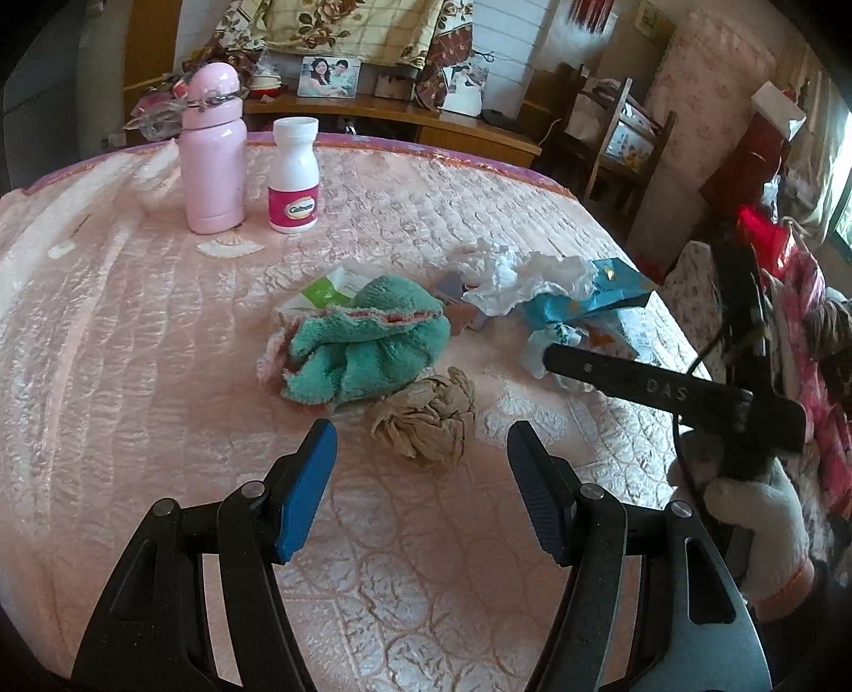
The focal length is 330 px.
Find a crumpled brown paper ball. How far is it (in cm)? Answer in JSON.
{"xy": [426, 421], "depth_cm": 14.5}
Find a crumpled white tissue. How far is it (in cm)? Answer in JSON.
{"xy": [510, 277], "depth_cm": 22.8}
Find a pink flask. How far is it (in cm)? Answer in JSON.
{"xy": [213, 149], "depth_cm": 20.0}
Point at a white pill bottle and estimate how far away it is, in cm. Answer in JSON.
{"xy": [295, 176], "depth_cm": 24.4}
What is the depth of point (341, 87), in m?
1.031
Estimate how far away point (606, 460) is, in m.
0.201
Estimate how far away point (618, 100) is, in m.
0.866
